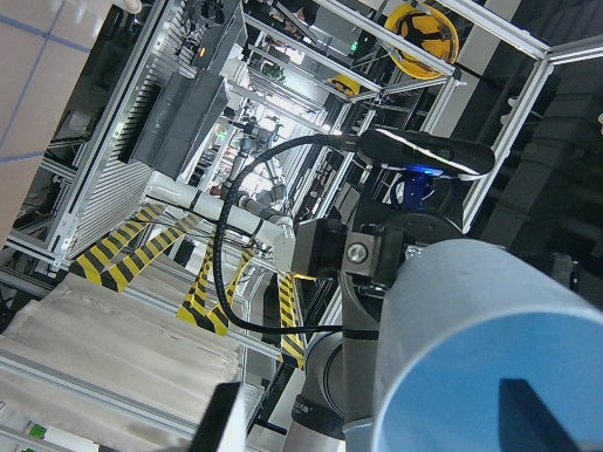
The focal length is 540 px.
1. Estimate the true distance between the point at 379,204 and the point at 55,409.
A) 2211 mm B) 1132 mm
A
2. camera to the point at 55,409 distance pls
A) 3975 mm B) 1194 mm C) 7251 mm D) 2179 mm
D
3. How much is the distance from the point at 525,35 to the point at 11,146?
A) 1065 mm B) 1935 mm
A
4. Using depth, how far is the point at 91,272 from the point at 412,242?
A) 1802 mm B) 857 mm
A
5. Which one is closer up, the point at 525,35 or the point at 88,213?
A) the point at 525,35 B) the point at 88,213
A
6. how far away is the point at 379,204 from the camera in this shot
A) 345 mm B) 100 mm C) 186 mm D) 640 mm
A
7. Guess how far the point at 91,272 is from the lens.
A) 1912 mm B) 2787 mm
A
